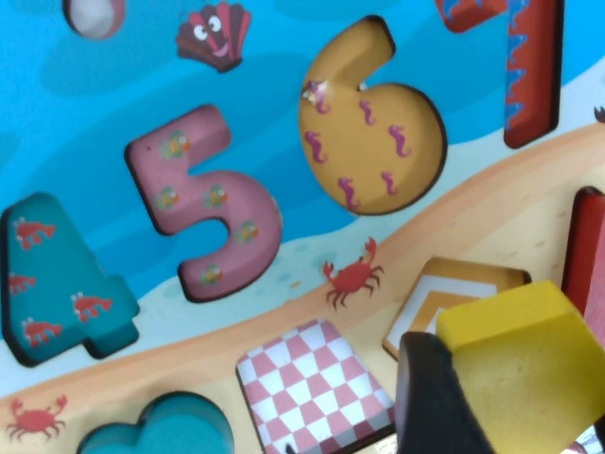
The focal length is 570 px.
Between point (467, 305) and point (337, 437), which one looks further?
point (337, 437)

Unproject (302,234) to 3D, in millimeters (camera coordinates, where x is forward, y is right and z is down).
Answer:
(129, -1, 0)

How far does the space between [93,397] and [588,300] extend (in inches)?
4.54

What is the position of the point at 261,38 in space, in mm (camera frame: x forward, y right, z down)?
(120, -9, -40)

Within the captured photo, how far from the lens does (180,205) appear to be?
4.96 inches

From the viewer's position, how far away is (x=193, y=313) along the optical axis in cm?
13.1

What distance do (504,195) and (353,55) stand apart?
4.6 centimetres

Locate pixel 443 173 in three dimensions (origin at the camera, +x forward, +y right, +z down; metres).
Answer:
(0.129, 0.031, -0.013)

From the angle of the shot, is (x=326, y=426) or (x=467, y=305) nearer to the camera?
(x=467, y=305)

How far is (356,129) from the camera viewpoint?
0.126 metres

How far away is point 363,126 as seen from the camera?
0.126m

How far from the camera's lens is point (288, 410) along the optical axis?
14.0 centimetres

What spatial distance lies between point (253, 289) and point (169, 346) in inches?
0.91

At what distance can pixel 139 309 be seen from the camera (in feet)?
0.426

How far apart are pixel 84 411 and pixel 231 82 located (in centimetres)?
8.1

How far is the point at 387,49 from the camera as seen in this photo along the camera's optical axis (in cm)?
12.3

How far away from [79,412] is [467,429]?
3.64 inches

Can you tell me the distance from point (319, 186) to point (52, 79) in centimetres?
5.9

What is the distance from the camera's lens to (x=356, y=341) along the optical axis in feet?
0.442

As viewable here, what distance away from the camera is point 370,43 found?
0.122 metres
